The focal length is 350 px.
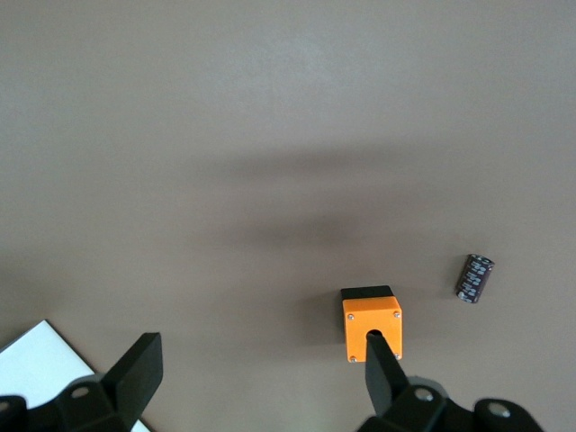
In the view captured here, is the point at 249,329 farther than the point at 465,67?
Yes

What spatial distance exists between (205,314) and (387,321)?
0.266 meters

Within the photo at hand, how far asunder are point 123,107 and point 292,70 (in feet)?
0.719

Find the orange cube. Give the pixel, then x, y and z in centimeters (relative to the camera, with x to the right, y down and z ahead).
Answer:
(371, 327), at (10.5, 14.3, 45.2)

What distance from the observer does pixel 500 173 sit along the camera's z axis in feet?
1.468

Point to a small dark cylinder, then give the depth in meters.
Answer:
[474, 278], 0.467 meters

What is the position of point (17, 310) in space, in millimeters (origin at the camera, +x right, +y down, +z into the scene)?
(-425, 144, 538)

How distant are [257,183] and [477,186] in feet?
0.946

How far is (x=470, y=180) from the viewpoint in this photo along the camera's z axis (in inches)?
17.78

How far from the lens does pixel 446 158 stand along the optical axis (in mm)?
444

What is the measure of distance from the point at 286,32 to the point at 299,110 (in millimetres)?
89

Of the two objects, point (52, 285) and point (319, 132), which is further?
point (52, 285)

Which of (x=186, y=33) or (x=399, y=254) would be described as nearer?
(x=186, y=33)

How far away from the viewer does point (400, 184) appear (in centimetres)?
45.6

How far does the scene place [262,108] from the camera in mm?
434

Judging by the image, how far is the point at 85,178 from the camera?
46.9 cm

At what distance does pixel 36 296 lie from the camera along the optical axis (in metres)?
0.529

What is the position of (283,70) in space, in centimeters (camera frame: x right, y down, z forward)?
(-0.9, -17.8, 42.0)

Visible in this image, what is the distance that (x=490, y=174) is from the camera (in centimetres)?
44.8
